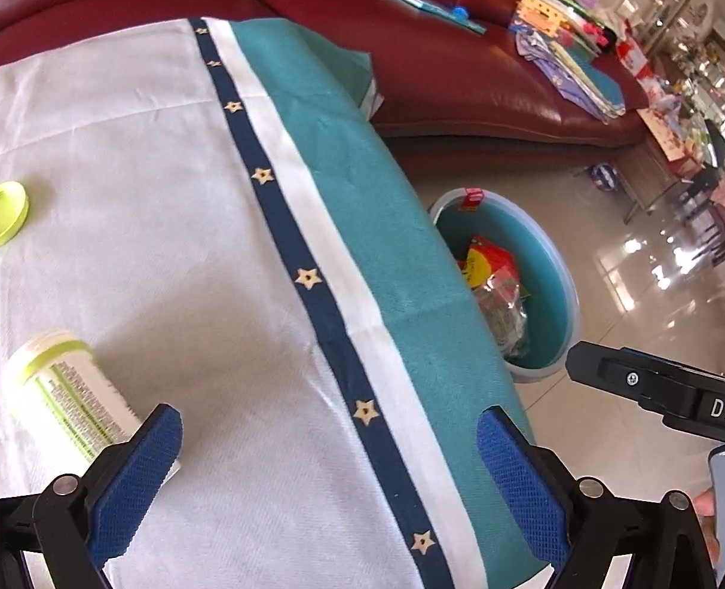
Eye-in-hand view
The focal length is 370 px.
<question>If I'm looking through this camera, how far away is point x=629, y=196 (millimeters)? Answer in a sentence.</question>
<answer>From the viewpoint of this photo, point x=629, y=196 is 1685 mm away.</answer>
<question>If I'm looking through this camera, how far away is point x=352, y=238 (millimeters)? Answer in a sentence.</question>
<answer>From the viewpoint of this photo, point x=352, y=238 is 257 mm away.</answer>
<question>If I'm looking through this camera, how far away is point x=189, y=235 (millimeters)? Answer in a sentence.</question>
<answer>From the viewpoint of this photo, point x=189, y=235 is 216 mm away.</answer>
<question>If I'm looking through this camera, how far away is point x=592, y=97 (millimeters)? Answer in a sentence.</question>
<answer>From the viewpoint of this photo, point x=592, y=97 is 891 mm away.</answer>
